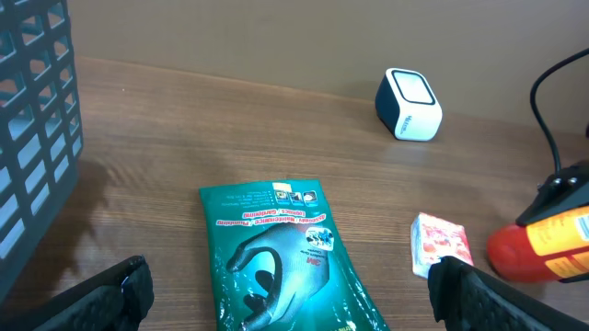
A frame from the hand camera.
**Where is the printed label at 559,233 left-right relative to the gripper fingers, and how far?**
245 millimeters right

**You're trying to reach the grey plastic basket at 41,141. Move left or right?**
left

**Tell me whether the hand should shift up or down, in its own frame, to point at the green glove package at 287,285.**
down

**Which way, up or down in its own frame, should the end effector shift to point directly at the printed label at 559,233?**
down

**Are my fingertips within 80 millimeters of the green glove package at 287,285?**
nope

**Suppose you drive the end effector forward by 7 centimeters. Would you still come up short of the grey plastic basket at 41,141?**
yep

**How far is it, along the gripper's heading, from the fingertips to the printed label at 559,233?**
150 millimeters

